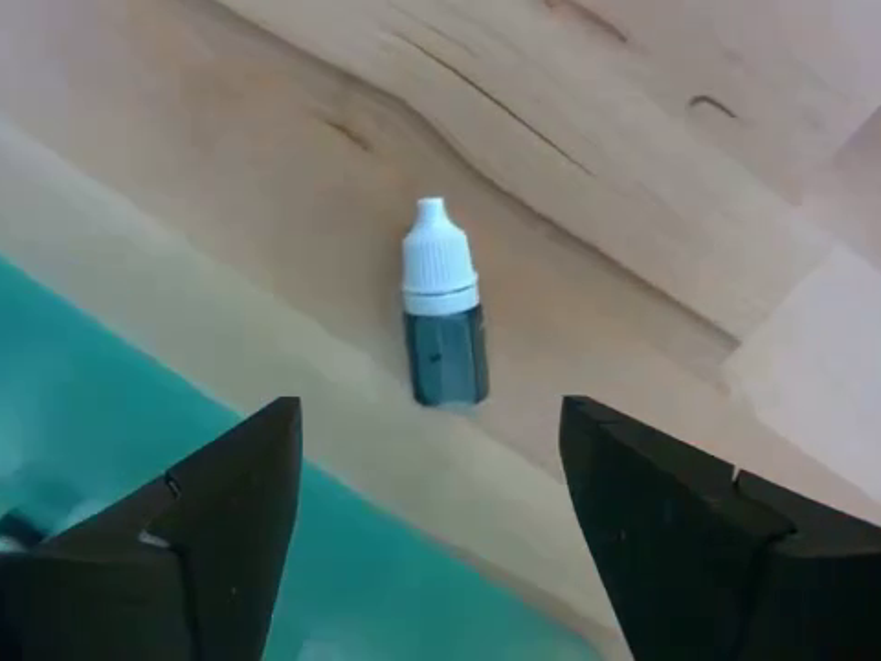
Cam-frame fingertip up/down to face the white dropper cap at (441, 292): Up
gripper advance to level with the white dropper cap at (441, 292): 3 cm
